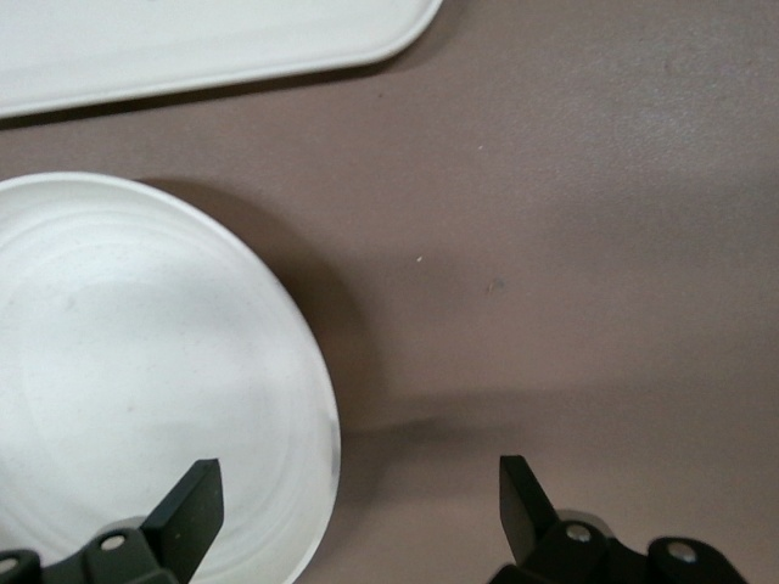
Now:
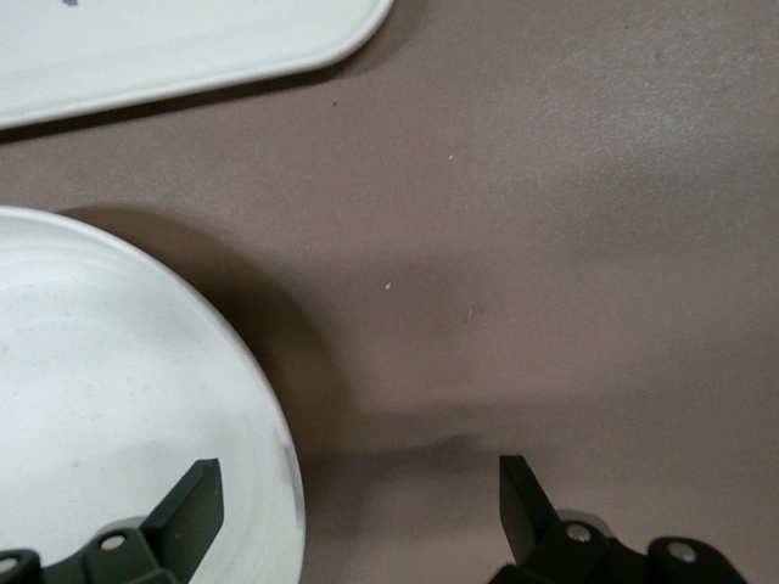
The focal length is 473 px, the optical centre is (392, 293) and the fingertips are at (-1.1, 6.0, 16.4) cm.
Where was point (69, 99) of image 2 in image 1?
[144, 81]
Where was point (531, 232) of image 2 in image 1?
[548, 217]
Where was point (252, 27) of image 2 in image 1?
[310, 25]
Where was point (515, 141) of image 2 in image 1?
[538, 136]
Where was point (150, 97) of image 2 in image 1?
[216, 83]
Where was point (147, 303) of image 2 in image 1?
[204, 266]
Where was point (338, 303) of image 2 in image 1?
[375, 273]
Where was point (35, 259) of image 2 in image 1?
[106, 222]
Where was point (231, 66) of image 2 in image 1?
[291, 58]
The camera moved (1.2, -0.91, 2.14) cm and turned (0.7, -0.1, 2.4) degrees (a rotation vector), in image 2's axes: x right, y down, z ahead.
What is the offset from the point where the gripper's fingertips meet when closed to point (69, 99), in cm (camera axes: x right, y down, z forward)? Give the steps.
Match in image 1: (144, 81)
Lens distortion: small
Corrected for the turn = (144, 81) rotated by (-0.7, 0.1, -2.4) degrees = (138, 99)
Shift in x = 138 − 69 = 69 px
Pixels from centre = 138 − 392 = -254 px
Depth = (focal length × move right − pixels from centre × move ahead) / shift = (473 × 1.2 − (-254) × 2.14) / 69 = (567.6 − (-543.56)) / 69 = 1111.16 / 69 = 16.1 cm
Right of the camera = (x − centre x) × depth / focal length = (69 − 392) × 16.1 / 473 = -11.0 cm
Down from the camera = (y − centre y) × depth / focal length = (99 − 293) × 16.1 / 473 = -6.6 cm
Offset = (right, down, depth) − fingertips = (-11.0, -6.6, 16.1) − (-1.1, 6.0, 16.4) = (-9.9, -12.6, -0.3) cm
Between the fingers? no
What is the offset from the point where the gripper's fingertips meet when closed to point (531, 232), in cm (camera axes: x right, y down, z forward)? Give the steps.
Match in image 1: (548, 217)
Lens distortion: small
Corrected for the turn = (548, 217) rotated by (-0.7, 0.1, -2.4) degrees = (545, 216)
Shift in y = 216 − 232 = -16 px
Pixels from centre = 216 − 293 = -77 px
Depth = (focal length × move down − pixels from centre × move ahead) / shift = (473 × (-0.91) − (-77) × 2.14) / (-16) = (-430.43 − (-164.78)) / (-16) = -265.65 / (-16) = 16.6 cm
Right of the camera = (x − centre x) × depth / focal length = (531 − 392) × 16.6 / 473 = 4.9 cm
Down from the camera = (y − centre y) × depth / focal length = (232 − 293) × 16.6 / 473 = -2.1 cm
Offset = (right, down, depth) − fingertips = (4.9, -2.1, 16.6) − (-1.1, 6.0, 16.4) = (6.0, -8.1, 0.2) cm
Between the fingers? no
